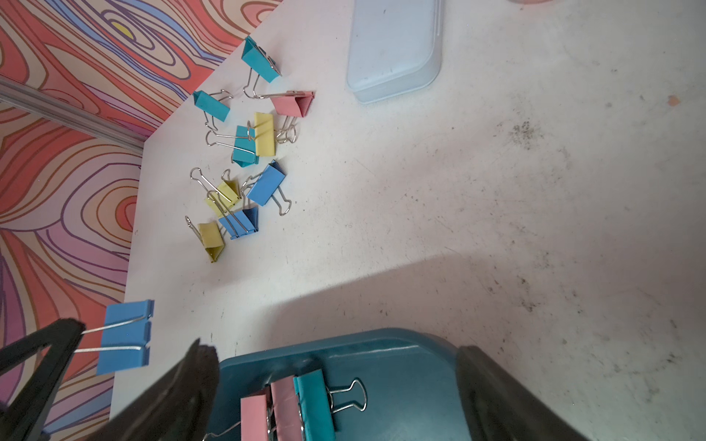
gripper-frame in-plane fingertip move to the blue clip at (261, 63) = 4.6 inches to the left; 4.6 inches up
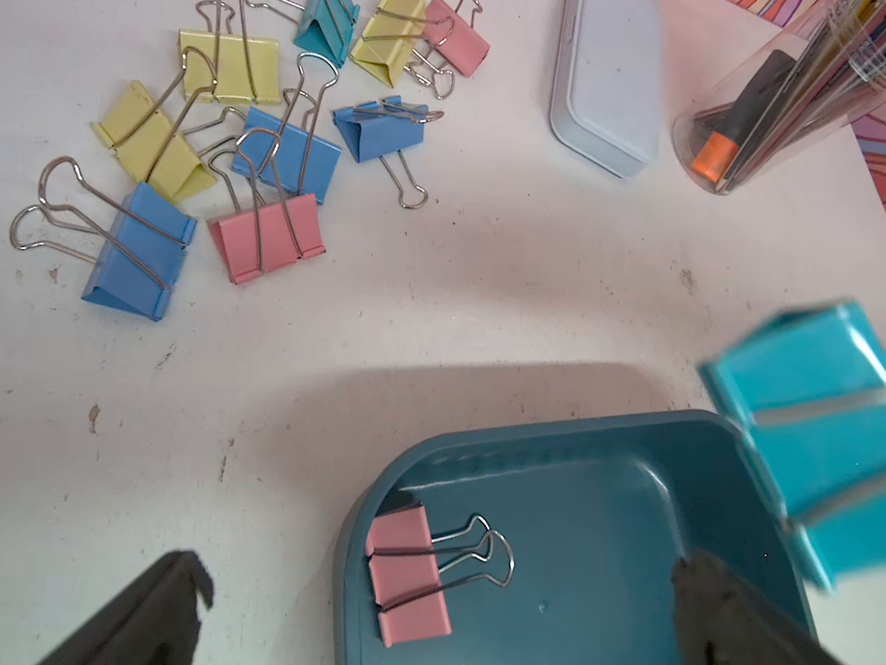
gripper-frame in-plane fingertip move to the yellow clip at (183, 178) = 4.8 inches to the left; 1.0 inches up
